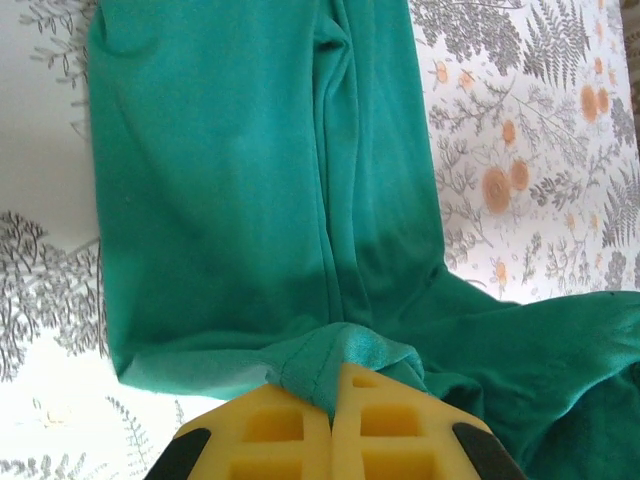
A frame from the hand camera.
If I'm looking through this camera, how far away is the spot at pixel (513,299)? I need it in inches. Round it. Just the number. 13
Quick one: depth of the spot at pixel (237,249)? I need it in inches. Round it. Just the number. 7
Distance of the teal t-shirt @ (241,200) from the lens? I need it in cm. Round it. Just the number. 18
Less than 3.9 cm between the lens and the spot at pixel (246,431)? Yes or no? no
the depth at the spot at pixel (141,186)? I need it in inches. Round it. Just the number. 6
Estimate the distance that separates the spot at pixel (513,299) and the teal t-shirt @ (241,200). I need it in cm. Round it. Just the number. 26
